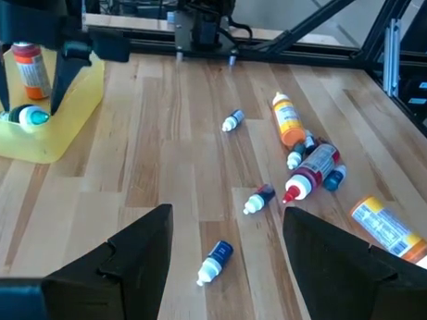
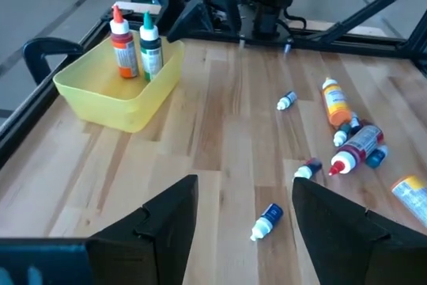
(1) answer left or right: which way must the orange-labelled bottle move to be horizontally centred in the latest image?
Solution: left
